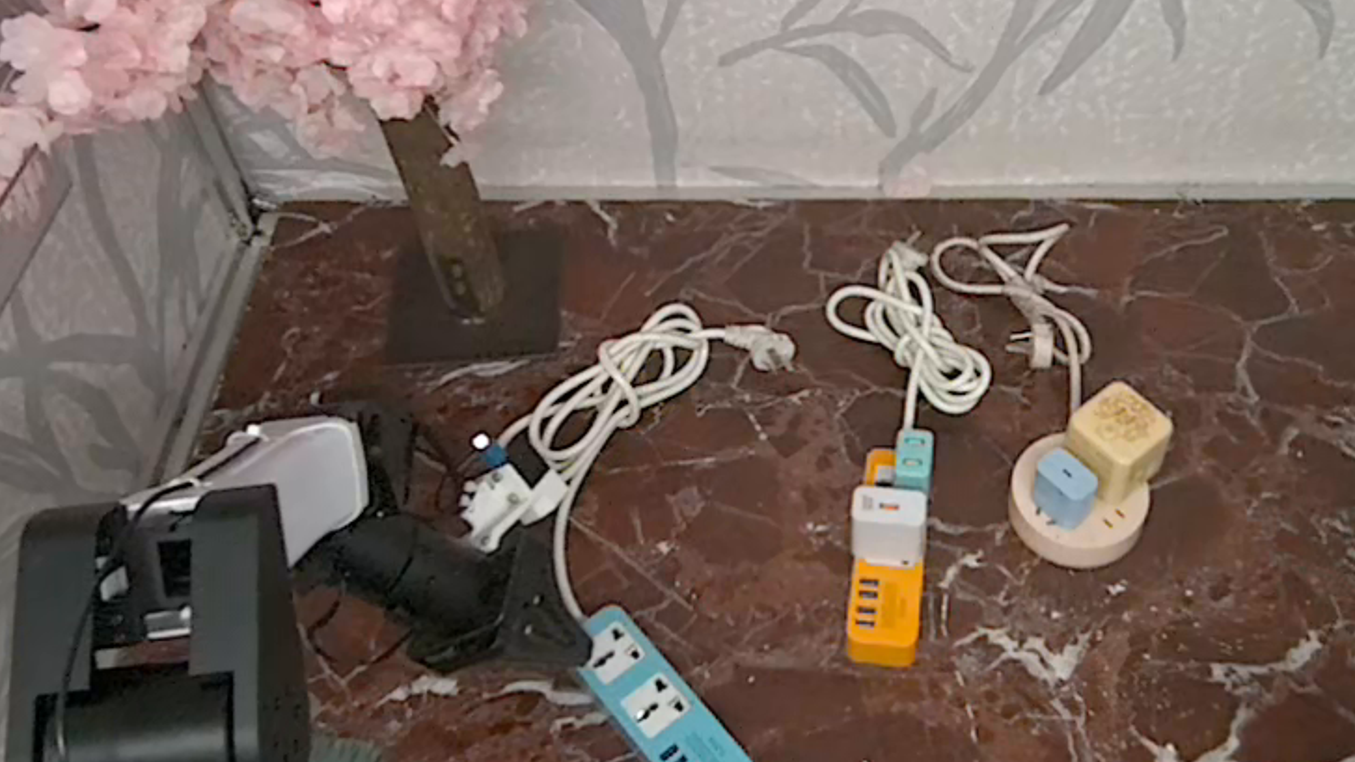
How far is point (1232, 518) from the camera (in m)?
1.026
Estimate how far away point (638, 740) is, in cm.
88.9
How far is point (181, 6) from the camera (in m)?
0.797
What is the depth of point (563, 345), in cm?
112.6
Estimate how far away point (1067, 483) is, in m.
0.961
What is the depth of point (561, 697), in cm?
93.1
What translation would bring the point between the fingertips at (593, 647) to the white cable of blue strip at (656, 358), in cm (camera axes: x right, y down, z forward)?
1.9, -18.6, 18.1
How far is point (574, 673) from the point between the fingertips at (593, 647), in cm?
2.7
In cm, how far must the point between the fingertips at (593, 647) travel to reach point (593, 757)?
7.1
